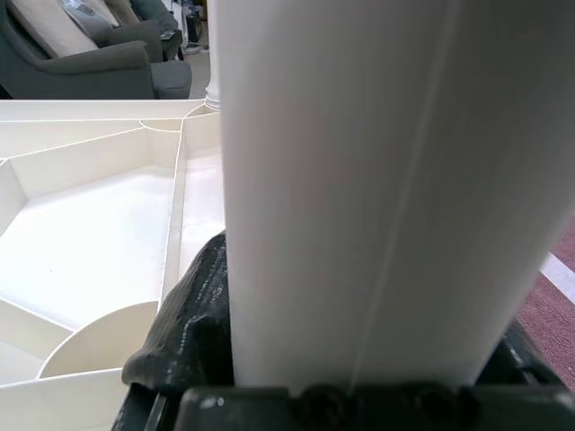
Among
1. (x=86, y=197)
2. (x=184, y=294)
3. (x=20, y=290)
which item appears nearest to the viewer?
(x=184, y=294)

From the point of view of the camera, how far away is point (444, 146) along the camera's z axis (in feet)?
0.16

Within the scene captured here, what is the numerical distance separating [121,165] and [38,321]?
0.21 metres

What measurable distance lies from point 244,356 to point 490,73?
5.7 cm

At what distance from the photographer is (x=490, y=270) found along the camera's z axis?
0.06m

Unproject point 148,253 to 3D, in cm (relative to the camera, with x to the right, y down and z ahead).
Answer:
(-10.6, 3.2, 27.7)

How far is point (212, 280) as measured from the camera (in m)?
0.07

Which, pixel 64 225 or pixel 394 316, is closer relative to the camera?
pixel 394 316

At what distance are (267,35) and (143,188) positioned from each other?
34.3cm

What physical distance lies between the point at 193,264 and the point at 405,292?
0.140 ft

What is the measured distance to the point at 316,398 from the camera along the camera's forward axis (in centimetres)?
6.1

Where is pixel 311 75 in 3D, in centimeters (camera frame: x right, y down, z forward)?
(0.3, -1.8, 4.8)

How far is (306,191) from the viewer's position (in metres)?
0.06

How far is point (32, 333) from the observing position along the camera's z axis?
0.667 feet

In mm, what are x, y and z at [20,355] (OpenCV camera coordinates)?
(-143, 77, 193)

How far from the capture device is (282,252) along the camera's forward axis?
0.06 metres

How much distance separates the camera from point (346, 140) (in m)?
0.05

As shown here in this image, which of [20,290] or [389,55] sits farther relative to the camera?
[20,290]

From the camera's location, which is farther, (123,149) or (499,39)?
(123,149)

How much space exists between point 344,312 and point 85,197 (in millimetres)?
349

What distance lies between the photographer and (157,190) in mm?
358

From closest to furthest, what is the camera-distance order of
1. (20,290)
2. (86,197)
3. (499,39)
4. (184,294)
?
(499,39) → (184,294) → (20,290) → (86,197)
